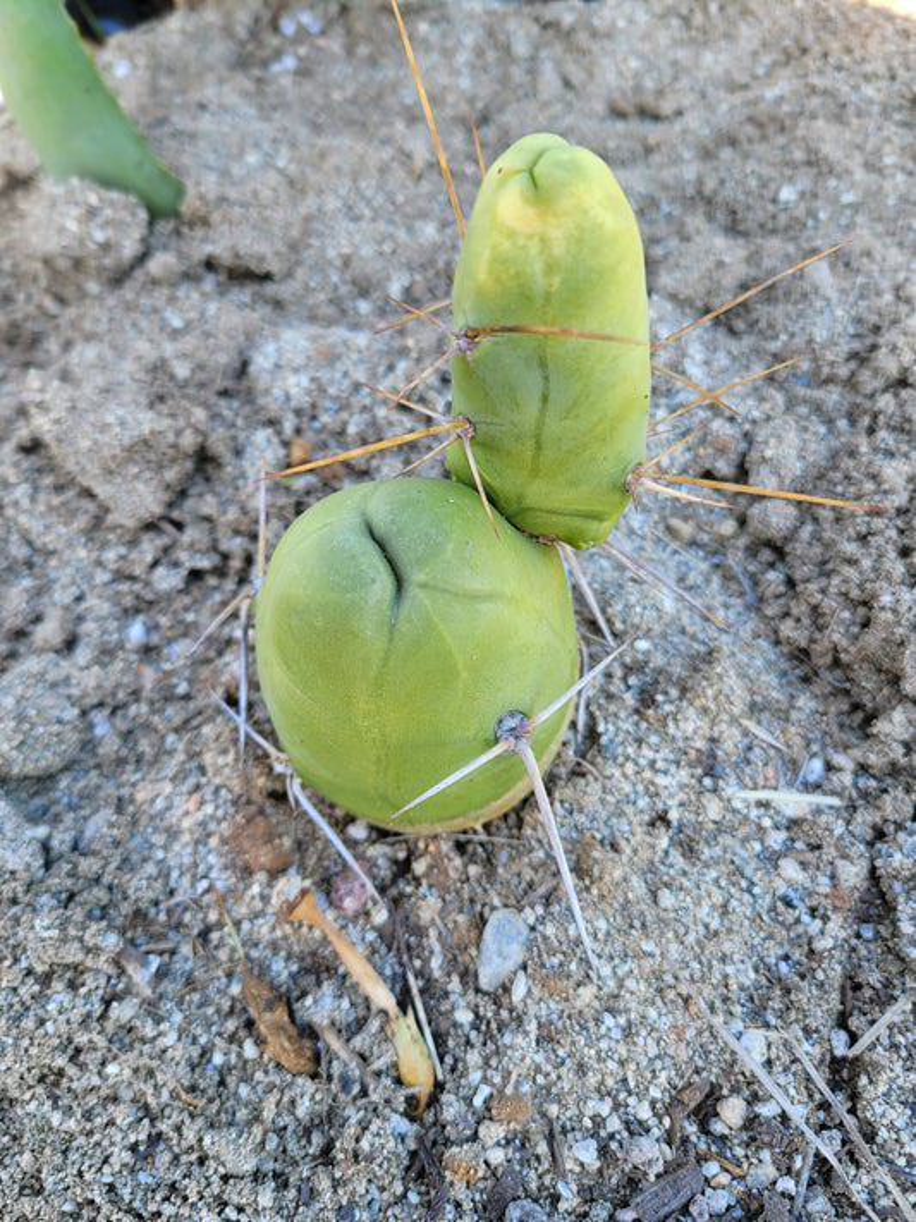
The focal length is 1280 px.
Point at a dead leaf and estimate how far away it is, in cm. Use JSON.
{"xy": [378, 997], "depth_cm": 23.5}
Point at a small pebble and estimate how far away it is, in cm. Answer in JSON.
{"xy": [500, 947], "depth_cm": 23.7}
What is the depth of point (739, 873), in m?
0.245
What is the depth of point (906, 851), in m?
0.244
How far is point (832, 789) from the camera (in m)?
0.255
